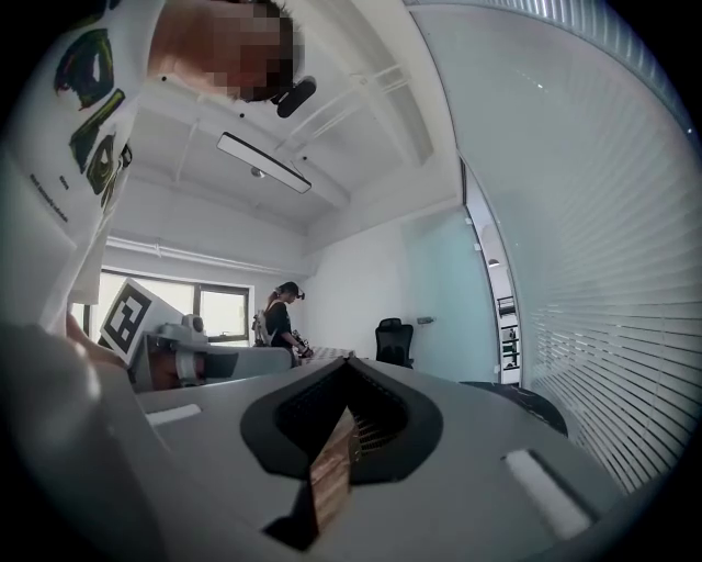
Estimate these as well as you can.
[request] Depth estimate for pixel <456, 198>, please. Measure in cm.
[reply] 190.3 cm.
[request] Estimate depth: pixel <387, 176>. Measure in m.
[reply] 2.705 m.
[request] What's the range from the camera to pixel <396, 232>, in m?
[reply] 2.371 m.
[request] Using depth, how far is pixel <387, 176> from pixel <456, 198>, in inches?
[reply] 53.2 in.
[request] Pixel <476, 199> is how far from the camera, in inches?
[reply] 62.7 in.
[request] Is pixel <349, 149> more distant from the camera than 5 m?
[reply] No.
